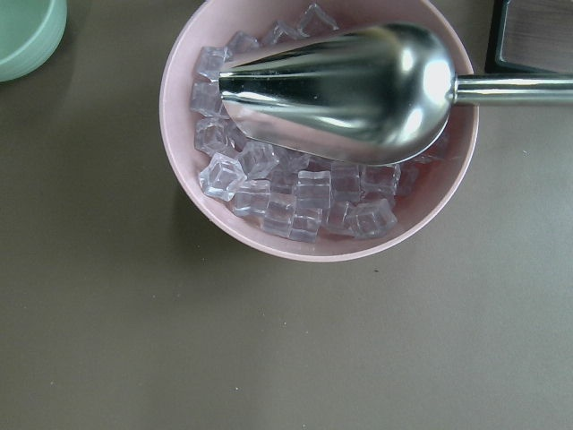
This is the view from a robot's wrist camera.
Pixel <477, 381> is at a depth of 0.330 m.
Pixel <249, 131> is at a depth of 0.284 m.
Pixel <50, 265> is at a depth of 0.342 m.
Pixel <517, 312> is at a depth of 0.338 m.
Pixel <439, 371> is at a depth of 0.331 m.
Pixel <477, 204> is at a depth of 0.351 m.
